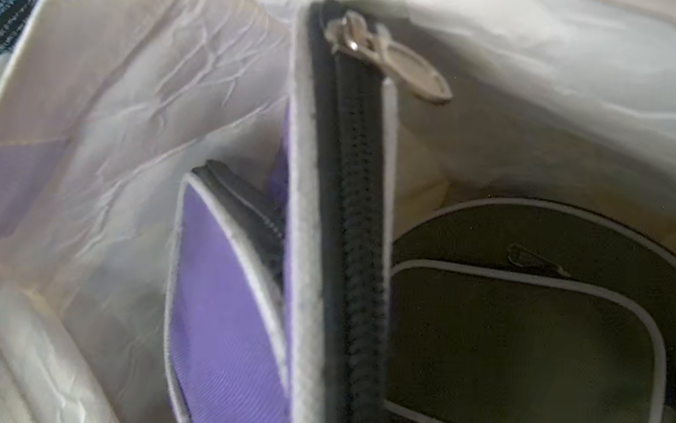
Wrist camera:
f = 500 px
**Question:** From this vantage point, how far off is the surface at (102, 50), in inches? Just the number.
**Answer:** 5

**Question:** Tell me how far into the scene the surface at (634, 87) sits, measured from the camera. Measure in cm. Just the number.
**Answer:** 10

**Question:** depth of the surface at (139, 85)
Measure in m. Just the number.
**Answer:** 0.15

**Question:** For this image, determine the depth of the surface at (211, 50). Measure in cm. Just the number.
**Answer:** 14

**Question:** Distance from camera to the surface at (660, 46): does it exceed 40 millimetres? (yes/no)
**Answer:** yes

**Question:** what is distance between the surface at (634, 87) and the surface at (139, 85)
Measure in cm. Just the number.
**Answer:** 13

